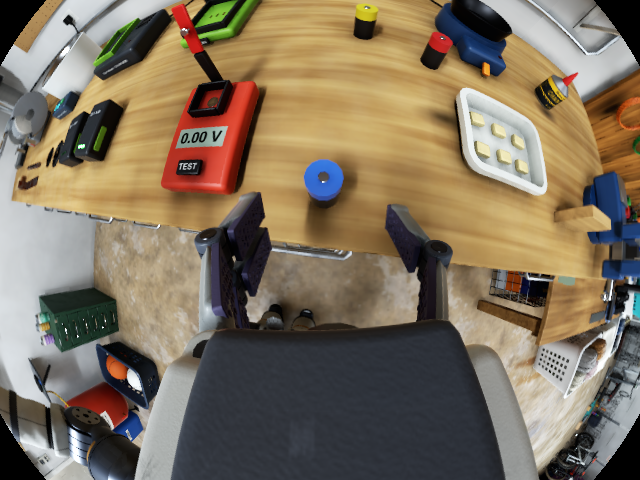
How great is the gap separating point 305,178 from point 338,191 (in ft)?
0.100

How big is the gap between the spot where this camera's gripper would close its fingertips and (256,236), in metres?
0.045

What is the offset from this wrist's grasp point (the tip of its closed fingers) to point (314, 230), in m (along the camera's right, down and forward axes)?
(-0.010, -0.003, 0.101)

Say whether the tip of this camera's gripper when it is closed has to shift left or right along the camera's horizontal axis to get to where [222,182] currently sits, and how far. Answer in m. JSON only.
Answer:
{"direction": "left", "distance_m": 0.106}

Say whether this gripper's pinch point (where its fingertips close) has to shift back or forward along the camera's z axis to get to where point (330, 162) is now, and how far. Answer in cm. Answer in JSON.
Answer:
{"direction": "forward", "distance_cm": 4.5}

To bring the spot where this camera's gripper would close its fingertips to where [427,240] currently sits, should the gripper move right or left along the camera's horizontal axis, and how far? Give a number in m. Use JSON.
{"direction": "right", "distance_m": 0.050}

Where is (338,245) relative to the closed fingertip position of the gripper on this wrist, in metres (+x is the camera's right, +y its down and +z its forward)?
(0.016, 0.013, 0.100)

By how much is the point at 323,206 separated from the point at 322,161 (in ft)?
0.183

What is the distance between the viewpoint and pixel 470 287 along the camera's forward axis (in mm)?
1097

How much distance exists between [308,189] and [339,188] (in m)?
0.026

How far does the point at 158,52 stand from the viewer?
25.8cm

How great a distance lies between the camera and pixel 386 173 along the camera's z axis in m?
0.234

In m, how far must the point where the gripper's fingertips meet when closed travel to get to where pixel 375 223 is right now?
0.115

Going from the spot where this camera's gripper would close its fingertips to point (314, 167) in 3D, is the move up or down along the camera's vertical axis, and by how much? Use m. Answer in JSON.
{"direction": "up", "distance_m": 0.054}

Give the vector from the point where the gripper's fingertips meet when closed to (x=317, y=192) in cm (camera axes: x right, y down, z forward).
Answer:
(-0.6, -3.2, 4.4)

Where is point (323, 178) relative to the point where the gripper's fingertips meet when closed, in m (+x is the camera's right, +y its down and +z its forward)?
(-0.001, -0.044, 0.042)

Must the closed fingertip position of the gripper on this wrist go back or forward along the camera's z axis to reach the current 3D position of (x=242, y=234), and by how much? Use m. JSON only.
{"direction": "back", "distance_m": 0.029}

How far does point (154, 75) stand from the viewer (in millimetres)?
254

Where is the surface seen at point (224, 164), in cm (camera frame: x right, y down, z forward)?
(-10.2, -8.0, 20.9)

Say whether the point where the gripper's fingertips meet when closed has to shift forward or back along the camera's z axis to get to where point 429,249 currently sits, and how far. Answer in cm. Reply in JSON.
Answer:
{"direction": "back", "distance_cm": 4.0}
